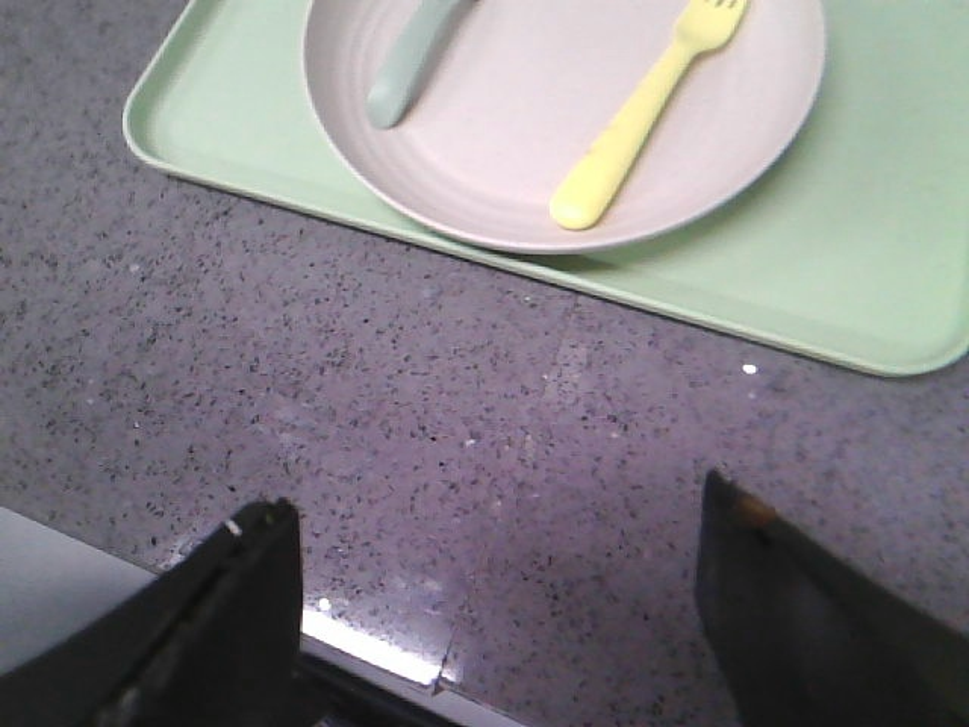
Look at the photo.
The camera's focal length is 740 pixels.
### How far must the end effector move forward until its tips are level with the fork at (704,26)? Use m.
0.275 m

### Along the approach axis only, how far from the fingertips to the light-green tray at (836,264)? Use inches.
7.6 in

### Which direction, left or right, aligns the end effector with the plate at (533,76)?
right

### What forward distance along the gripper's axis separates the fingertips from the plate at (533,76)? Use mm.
270 mm

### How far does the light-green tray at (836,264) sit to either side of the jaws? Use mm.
right by 137 mm

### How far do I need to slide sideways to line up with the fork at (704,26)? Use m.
right by 0.098 m

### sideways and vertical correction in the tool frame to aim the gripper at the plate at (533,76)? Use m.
right by 0.020 m, up by 0.066 m

